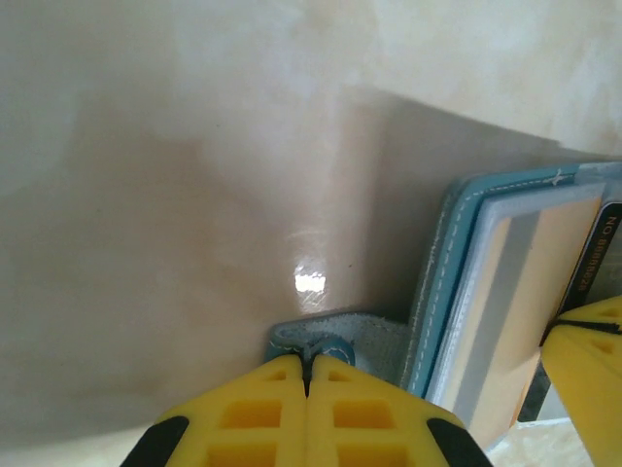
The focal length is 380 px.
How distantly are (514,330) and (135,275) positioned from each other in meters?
0.097

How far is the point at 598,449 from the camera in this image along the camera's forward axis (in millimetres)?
100

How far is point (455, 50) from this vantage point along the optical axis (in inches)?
3.16

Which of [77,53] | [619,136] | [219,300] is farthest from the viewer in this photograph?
[619,136]

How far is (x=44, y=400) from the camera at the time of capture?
0.075 m

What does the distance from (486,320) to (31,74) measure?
0.335ft

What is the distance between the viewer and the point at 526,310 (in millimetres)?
104

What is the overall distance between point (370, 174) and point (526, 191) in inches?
1.43

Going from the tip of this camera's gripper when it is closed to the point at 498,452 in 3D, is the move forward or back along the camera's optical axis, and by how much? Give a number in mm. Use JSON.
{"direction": "forward", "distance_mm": 71}

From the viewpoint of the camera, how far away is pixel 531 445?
176 mm

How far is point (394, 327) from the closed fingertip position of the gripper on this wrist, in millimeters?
26

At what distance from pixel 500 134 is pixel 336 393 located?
7.3 cm

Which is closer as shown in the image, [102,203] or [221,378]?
[102,203]

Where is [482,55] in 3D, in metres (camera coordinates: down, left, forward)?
(-0.040, -0.039, 0.083)

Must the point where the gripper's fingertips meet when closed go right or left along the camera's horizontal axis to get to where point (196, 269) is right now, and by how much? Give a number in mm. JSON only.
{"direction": "left", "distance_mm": 22}

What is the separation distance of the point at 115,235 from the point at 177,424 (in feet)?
0.111

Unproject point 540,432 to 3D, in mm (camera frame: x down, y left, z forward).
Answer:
(90, -109, 174)

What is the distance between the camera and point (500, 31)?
8.3cm

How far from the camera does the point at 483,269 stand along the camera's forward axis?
3.30 inches

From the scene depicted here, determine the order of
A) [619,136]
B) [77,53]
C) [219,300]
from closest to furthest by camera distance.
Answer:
[77,53], [219,300], [619,136]

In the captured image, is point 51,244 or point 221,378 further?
point 221,378

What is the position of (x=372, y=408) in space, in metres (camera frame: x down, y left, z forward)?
(0.032, -0.013, 0.071)

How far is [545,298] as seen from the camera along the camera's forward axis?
0.354 feet

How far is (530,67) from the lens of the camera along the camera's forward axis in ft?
0.295

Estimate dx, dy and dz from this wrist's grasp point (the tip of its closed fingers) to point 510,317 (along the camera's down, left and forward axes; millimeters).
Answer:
(-13, -53, 6)
